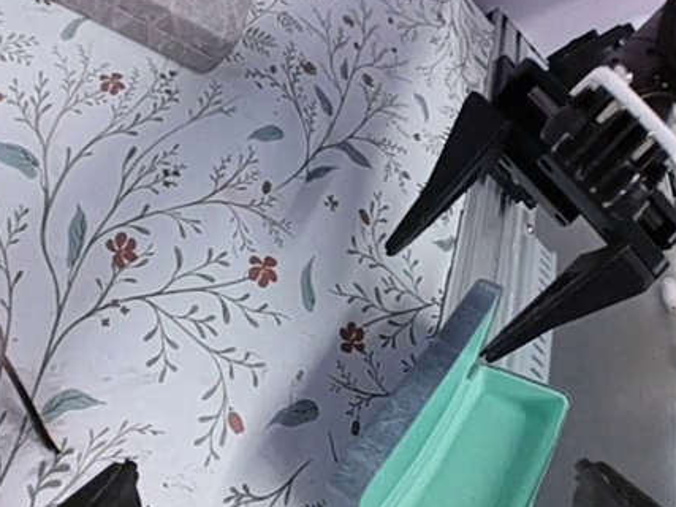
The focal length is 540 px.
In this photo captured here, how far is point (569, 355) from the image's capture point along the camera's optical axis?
0.435 m

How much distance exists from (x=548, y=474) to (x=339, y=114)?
30.3 cm

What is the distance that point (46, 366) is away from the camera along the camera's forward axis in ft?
0.616

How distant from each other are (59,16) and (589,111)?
0.827 feet

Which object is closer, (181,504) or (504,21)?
(181,504)

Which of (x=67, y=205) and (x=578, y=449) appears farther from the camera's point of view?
(x=578, y=449)

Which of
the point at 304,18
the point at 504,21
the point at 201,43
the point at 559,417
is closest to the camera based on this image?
the point at 201,43

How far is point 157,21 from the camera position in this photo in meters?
0.249

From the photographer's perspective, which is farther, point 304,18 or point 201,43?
point 304,18

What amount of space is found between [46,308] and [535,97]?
0.221 metres

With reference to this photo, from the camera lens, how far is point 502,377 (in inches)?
12.04

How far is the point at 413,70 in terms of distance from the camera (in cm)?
43.1

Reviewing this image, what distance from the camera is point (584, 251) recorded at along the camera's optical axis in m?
0.526

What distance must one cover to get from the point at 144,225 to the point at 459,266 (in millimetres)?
225

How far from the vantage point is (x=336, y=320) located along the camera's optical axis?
0.290 metres

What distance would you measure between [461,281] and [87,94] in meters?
0.268

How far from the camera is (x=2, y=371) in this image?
176mm

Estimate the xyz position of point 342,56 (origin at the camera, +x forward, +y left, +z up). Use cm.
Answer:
(37.4, -0.3, 14.3)

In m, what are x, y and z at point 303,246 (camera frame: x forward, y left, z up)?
(0.292, 0.019, 0.004)

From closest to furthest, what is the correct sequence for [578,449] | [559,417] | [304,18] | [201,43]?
[201,43] < [559,417] < [304,18] < [578,449]

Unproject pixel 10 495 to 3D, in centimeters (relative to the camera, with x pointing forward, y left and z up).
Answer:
(16.1, 12.1, -9.0)

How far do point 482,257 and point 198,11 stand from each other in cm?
26.5

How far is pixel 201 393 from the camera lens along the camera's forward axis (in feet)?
0.746
